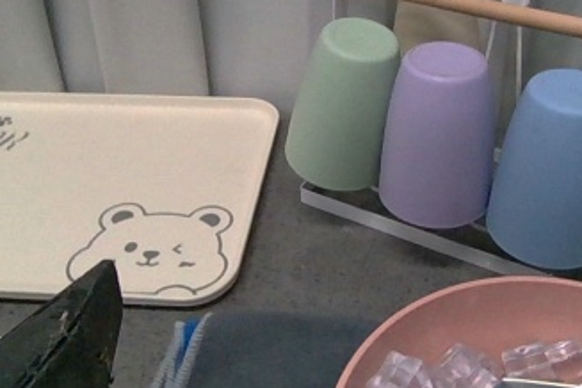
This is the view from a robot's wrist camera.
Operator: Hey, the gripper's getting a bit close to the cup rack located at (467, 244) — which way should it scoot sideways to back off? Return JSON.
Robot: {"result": "left"}
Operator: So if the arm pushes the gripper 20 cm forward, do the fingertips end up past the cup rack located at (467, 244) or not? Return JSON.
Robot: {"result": false}
